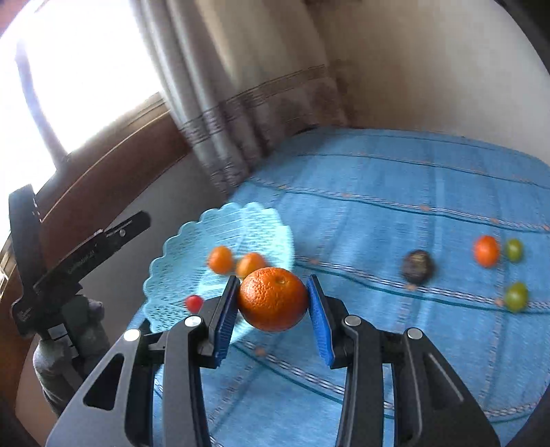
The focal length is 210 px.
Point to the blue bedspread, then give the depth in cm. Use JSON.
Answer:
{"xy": [395, 192], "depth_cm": 28.8}

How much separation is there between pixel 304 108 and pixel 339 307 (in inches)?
25.16

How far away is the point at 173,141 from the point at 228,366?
43.2 centimetres

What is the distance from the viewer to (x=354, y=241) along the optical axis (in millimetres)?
259

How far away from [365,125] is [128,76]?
3.685 feet

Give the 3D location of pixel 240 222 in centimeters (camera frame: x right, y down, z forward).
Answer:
(-4.9, -0.7, 31.3)

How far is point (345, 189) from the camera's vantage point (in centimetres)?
33.1

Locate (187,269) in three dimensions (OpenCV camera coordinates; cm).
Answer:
(-13.3, 6.6, 30.5)

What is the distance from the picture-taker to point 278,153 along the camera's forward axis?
18.99 inches

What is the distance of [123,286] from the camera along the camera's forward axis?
36.0 cm

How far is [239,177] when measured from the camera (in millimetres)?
427

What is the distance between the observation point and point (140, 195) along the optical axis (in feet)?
1.219

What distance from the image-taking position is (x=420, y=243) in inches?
8.63

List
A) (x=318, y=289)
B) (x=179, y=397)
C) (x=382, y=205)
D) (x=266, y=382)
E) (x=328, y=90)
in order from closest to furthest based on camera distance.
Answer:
(x=179, y=397), (x=318, y=289), (x=266, y=382), (x=382, y=205), (x=328, y=90)

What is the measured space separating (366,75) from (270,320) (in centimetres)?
116.3

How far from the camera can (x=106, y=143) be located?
34.5cm

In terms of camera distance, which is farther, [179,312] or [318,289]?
[179,312]

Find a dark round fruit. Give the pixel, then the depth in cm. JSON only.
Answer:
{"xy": [417, 265], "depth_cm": 18.4}

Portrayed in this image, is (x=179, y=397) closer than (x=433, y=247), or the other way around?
(x=179, y=397)
